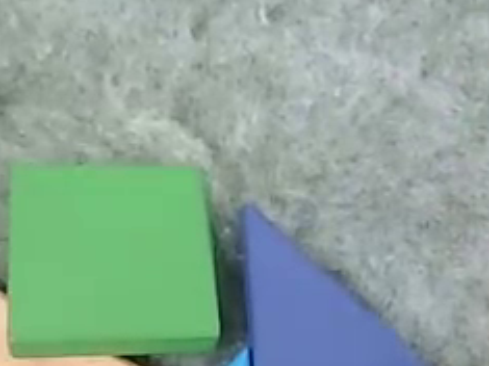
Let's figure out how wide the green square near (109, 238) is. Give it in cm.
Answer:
3
